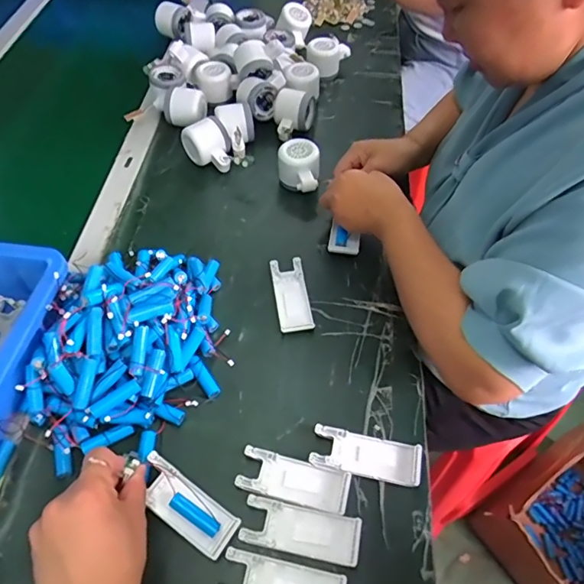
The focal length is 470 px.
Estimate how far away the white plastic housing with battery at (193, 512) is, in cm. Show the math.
Edge pixels: (147, 457), (237, 529)
Physical span ~ 10.5 cm
Span in pixels = sqrt((237 - 147)**2 + (529 - 457)**2) = 115 px
Depth = focal length * physical span / span in pixels = 470 * 10.5 / 115 = 42.9 cm
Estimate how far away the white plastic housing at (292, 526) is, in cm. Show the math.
Edge pixels: (239, 530), (358, 556)
Physical span ~ 10.8 cm
Span in pixels = sqrt((358 - 239)**2 + (556 - 530)**2) = 122 px
Depth = focal length * physical span / span in pixels = 470 * 10.8 / 122 = 41.6 cm
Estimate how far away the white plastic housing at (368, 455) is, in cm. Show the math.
Edge pixels: (314, 433), (422, 456)
Physical span ~ 10.7 cm
Span in pixels = sqrt((422 - 314)**2 + (456 - 433)**2) = 110 px
Depth = focal length * physical span / span in pixels = 470 * 10.7 / 110 = 45.7 cm
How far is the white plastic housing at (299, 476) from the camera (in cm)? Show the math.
Edge pixels: (235, 477), (346, 508)
Physical span ~ 10.8 cm
Span in pixels = sqrt((346 - 235)**2 + (508 - 477)**2) = 115 px
Depth = focal length * physical span / span in pixels = 470 * 10.8 / 115 = 44.1 cm
